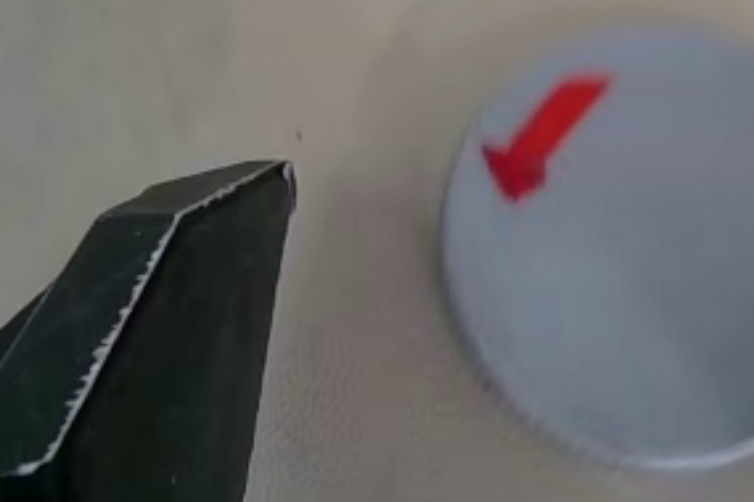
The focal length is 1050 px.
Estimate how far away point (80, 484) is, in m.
0.059
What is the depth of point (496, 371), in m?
0.112
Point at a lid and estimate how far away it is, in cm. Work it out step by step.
Location: (665, 244)
Endpoints: (660, 27), (660, 468)
Size in pixels = 468 - 27 = 441 px
Real size ≈ 5.0 cm
Depth = focal length * real size / size in pixels = 1050 * 5.0 / 441 = 11.9 cm
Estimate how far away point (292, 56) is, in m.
0.128
